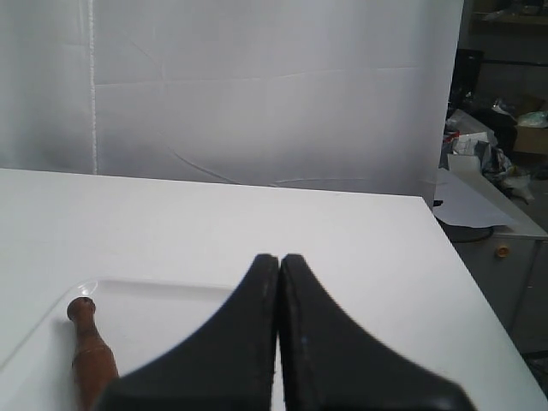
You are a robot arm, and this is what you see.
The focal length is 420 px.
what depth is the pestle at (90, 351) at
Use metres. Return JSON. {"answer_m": 0.339}
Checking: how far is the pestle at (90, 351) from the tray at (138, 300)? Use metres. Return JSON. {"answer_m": 0.103}
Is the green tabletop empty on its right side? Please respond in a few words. The tabletop is white, not green.
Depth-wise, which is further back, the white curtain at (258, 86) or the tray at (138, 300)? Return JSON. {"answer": "white curtain"}
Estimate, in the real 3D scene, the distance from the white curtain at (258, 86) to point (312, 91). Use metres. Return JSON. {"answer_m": 0.098}
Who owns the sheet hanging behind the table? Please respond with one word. Unknown
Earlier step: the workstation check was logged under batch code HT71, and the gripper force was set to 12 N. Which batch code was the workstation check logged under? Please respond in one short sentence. The workstation check was logged under batch code HT71.
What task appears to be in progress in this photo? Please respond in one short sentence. The gripper appears to be positioned to pick up or place a brown, pestle-like object at a tray.
